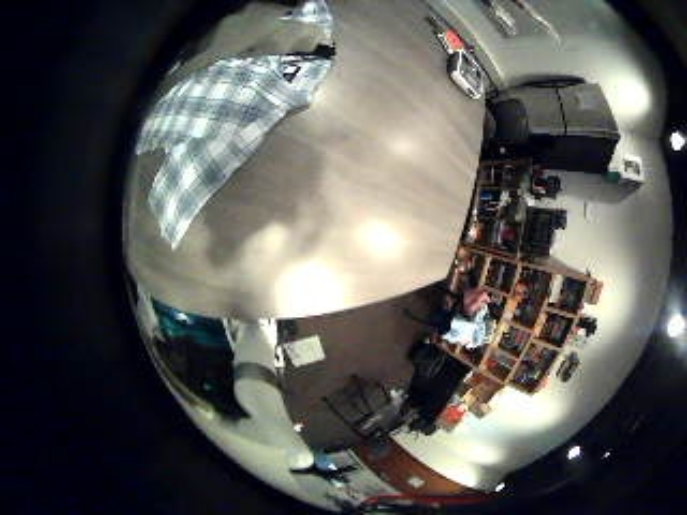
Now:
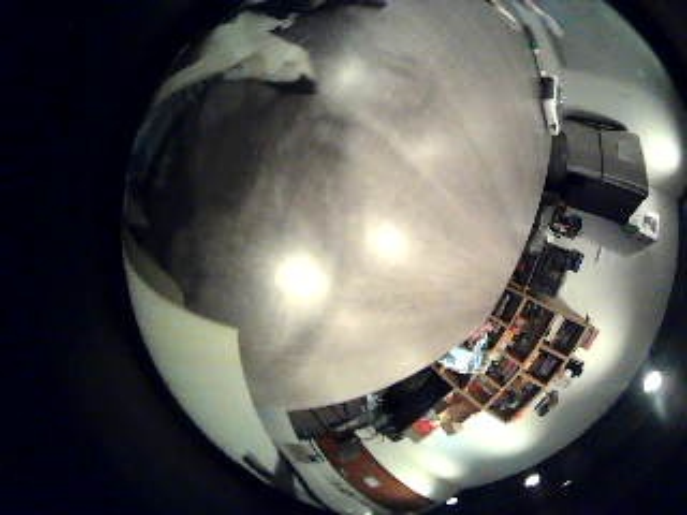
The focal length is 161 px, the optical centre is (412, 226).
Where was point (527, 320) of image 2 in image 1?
[527, 286]
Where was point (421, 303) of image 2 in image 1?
[339, 221]
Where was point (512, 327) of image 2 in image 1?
[513, 295]
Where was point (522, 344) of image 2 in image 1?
[528, 311]
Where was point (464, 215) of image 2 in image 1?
[354, 165]
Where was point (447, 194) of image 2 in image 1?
[335, 154]
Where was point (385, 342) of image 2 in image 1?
[319, 247]
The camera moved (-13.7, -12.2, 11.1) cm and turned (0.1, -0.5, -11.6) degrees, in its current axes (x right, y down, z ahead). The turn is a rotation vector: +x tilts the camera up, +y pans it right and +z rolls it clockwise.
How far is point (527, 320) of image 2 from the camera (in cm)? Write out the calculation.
Match in image 1: (527, 286)
Lens distortion: too large to triangulate
Estimated depth ≈ 135.9 cm
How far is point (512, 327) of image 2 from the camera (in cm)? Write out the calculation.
Match in image 1: (513, 295)
Lens distortion: too large to triangulate
Estimated depth ≈ 139.0 cm
